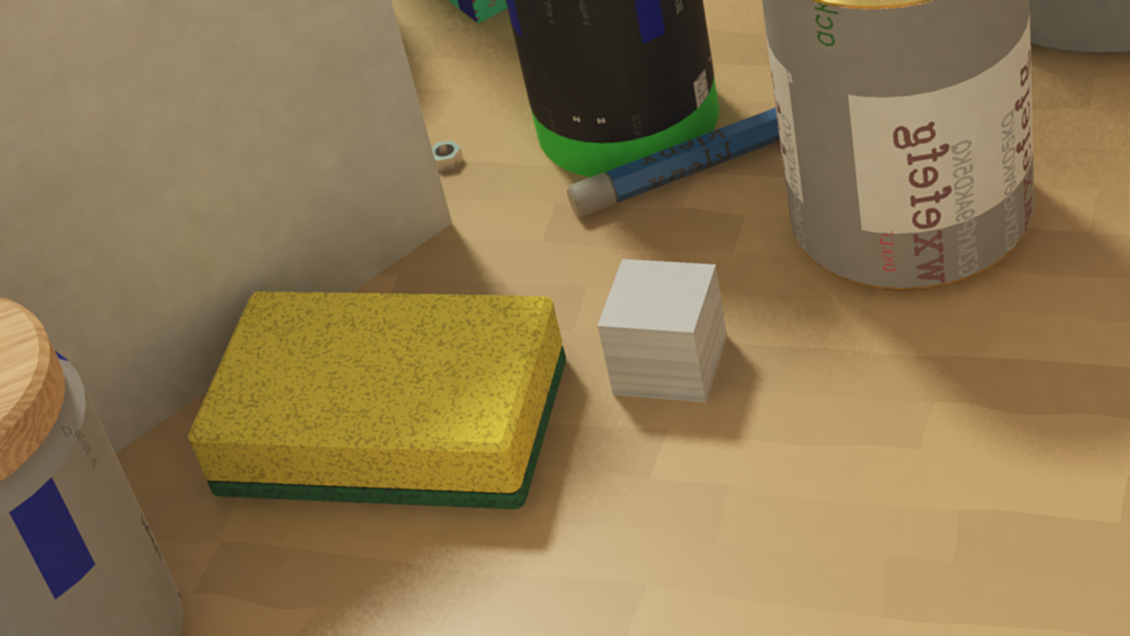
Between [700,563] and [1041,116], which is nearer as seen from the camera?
[700,563]

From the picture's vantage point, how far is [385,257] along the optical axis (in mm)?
669

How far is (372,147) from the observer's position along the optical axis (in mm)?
644

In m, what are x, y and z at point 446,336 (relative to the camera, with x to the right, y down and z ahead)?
(-0.034, 0.005, 0.603)

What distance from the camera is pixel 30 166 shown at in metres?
0.564

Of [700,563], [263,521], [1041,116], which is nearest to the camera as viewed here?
[700,563]

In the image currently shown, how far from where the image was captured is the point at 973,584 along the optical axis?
1.768ft

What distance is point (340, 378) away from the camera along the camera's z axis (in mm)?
598

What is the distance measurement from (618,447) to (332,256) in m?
0.119

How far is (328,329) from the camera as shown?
614 mm

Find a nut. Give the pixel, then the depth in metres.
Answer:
(447,155), 0.708 metres

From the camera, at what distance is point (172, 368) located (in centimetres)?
63.0

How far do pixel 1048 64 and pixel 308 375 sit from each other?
0.268 metres

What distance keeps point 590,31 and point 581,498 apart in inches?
5.95

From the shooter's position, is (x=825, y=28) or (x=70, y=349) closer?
(x=825, y=28)

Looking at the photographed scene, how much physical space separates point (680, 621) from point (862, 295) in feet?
0.426

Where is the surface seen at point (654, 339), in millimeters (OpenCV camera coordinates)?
(25, 6, 590)

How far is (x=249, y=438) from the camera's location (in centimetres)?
58.8
